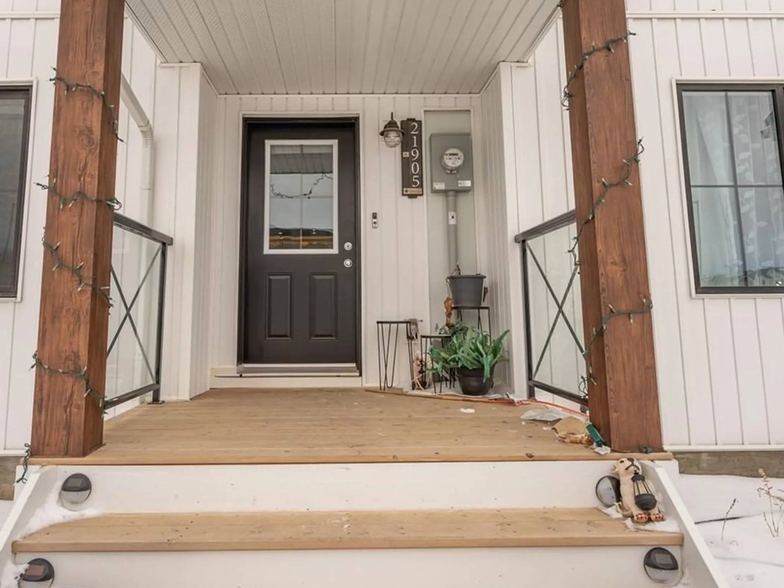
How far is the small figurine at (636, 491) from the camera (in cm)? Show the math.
Edges: (623, 457), (645, 524)
Actual size ≈ 22.8 cm
Size in the image = √((645 − 623)² + (524 − 457)²) = 71 px
Focal length ≈ 590 px
Depth = focal length × actual size ÷ size in the image = 590 × 22.8 ÷ 71 = 189.5 cm
